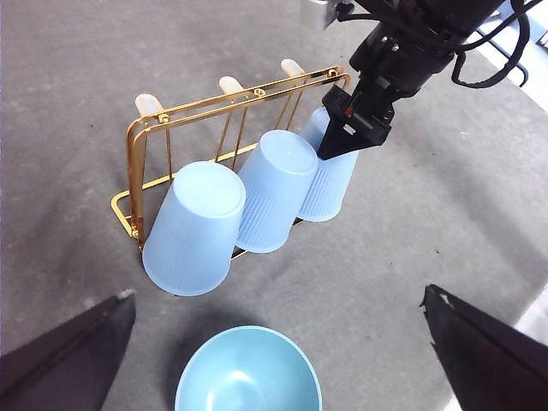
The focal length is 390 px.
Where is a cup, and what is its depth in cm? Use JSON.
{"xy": [189, 246], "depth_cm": 30.9}
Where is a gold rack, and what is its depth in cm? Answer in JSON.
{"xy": [168, 119], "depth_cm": 29.4}
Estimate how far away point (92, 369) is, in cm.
9.9
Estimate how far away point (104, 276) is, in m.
0.39
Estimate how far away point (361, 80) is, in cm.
33.0
